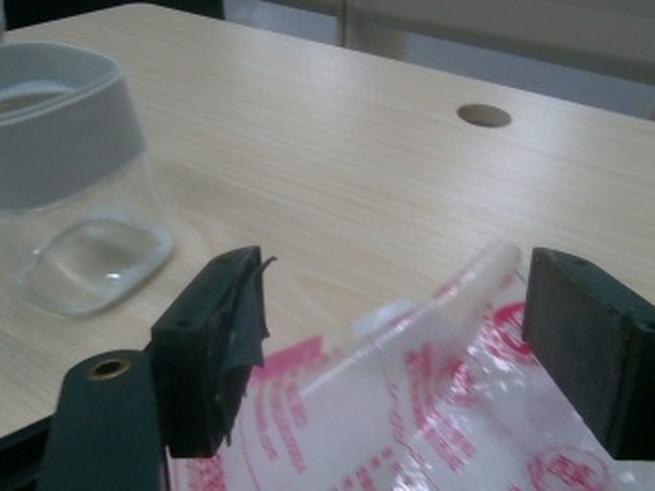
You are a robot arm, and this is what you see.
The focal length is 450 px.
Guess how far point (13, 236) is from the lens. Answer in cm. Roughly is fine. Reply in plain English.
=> 27 centimeters, roughly.
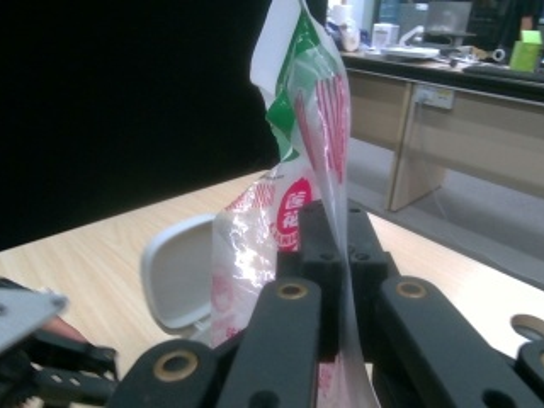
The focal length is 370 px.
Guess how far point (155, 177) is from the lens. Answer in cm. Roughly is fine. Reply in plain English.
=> 96 centimeters, roughly.
